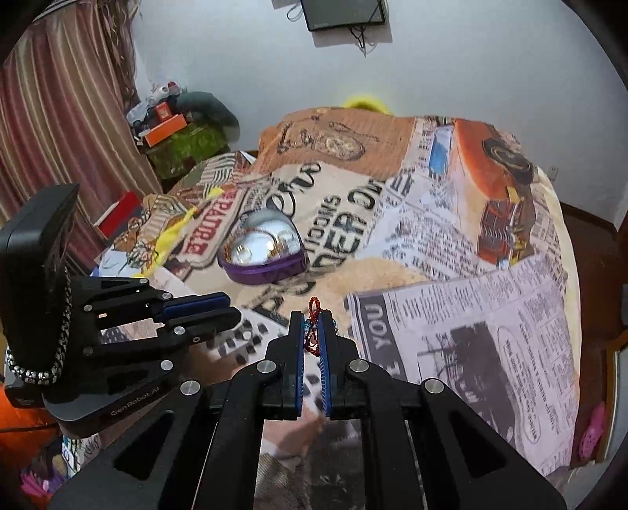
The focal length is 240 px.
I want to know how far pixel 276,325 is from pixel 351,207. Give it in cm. 19.4
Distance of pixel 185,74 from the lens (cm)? 126.3
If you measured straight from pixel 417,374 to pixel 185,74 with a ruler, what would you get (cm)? 211.2
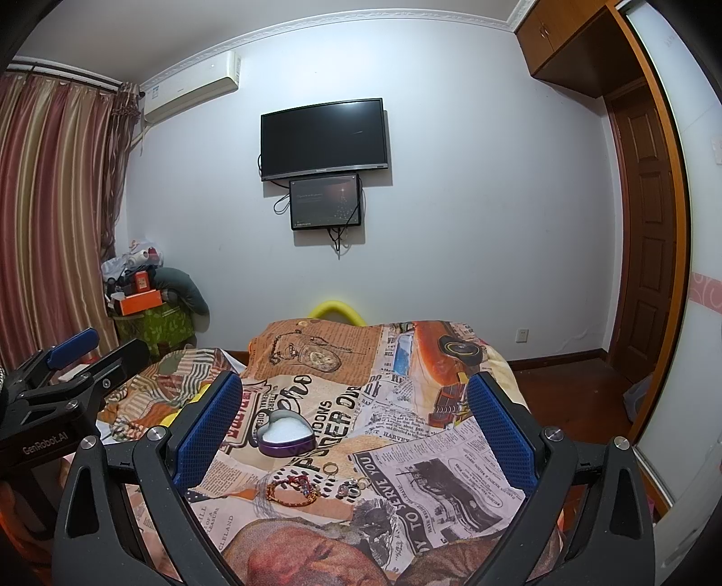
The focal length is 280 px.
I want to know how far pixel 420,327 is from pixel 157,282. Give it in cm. 152.0
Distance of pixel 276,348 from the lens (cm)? 81.8
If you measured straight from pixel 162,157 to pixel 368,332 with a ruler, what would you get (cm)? 201.1
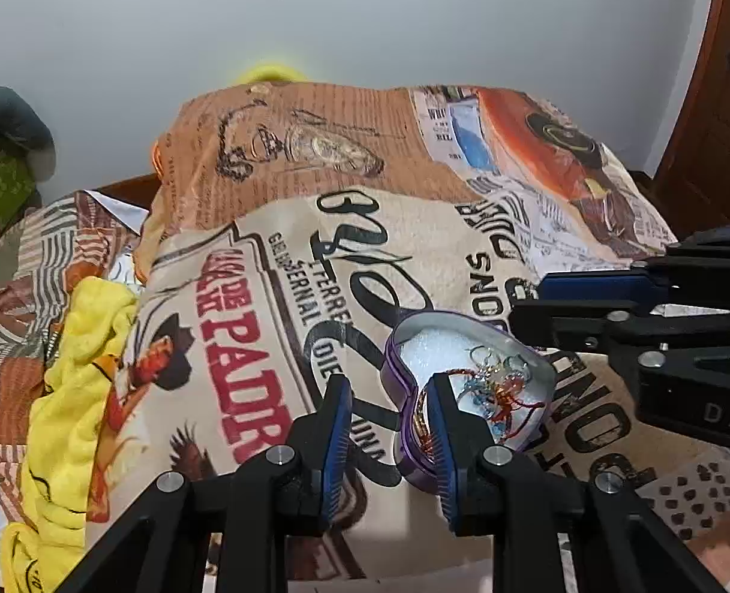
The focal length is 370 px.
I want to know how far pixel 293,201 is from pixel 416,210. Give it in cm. 12.0
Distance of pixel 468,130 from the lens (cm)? 58.9
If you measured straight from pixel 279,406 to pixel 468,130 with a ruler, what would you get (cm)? 57.9
